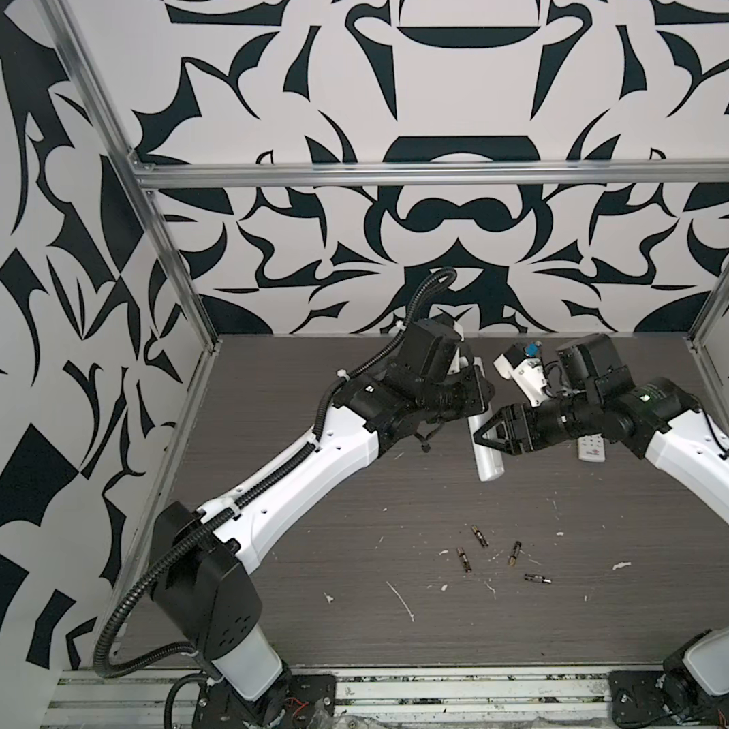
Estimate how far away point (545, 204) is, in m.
1.029
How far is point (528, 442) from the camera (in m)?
0.659
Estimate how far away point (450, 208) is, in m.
1.028
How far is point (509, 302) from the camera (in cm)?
122.9
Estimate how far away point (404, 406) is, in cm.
55.8
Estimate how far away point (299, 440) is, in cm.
51.8
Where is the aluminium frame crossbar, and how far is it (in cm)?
(536, 173), 93.5 cm
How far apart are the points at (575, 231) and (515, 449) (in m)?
0.605
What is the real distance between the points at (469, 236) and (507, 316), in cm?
23.6
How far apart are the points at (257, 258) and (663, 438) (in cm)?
90.4
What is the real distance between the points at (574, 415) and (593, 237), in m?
0.586
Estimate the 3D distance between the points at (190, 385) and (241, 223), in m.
0.406
